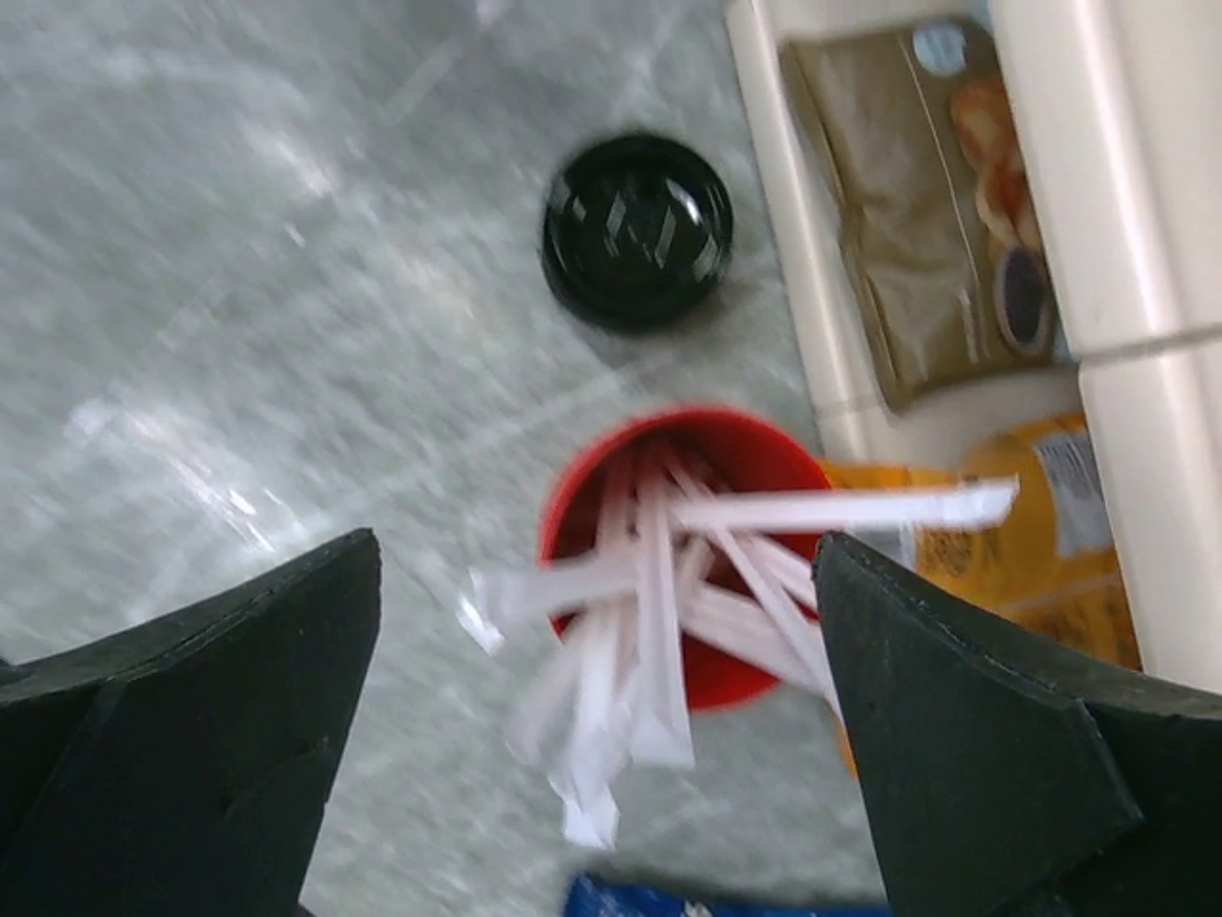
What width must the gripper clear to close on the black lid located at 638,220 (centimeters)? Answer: 8.8 cm.
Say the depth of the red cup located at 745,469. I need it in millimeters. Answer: 330 mm.
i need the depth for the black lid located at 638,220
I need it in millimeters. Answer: 359 mm.
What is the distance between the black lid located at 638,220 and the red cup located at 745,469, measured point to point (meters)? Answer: 0.130 m.
